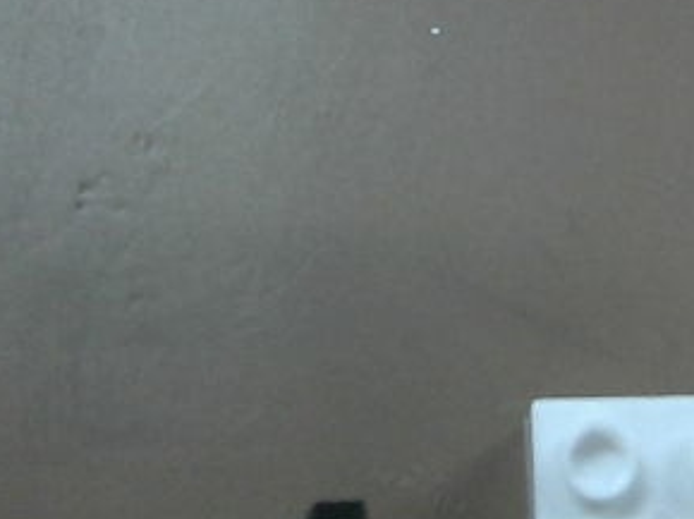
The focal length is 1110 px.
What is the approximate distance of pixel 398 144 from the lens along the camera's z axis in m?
0.175

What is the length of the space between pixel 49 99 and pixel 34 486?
5.9 centimetres

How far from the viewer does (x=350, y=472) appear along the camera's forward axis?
0.163 metres

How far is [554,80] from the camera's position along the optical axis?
0.175m

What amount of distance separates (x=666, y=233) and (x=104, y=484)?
0.089 metres

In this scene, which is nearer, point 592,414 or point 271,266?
point 592,414

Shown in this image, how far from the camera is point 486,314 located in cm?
16.7

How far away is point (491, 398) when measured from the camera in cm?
16.4

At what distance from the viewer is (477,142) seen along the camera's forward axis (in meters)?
0.174

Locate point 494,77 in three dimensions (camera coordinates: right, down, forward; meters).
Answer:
(0.023, -0.029, 0.176)

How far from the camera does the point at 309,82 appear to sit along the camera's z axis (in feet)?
0.586

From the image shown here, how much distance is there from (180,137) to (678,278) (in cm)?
8.0

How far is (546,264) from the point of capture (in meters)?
0.168

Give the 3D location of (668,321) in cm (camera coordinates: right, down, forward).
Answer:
(4.8, 1.0, 16.4)

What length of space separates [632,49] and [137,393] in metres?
0.093

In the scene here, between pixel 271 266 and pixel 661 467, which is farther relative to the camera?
pixel 271 266

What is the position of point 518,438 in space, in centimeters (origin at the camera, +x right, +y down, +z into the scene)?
(2.5, 2.6, 16.2)

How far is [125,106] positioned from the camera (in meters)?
0.180

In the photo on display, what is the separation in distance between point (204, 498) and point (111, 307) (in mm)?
31

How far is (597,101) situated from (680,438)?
2.33 inches
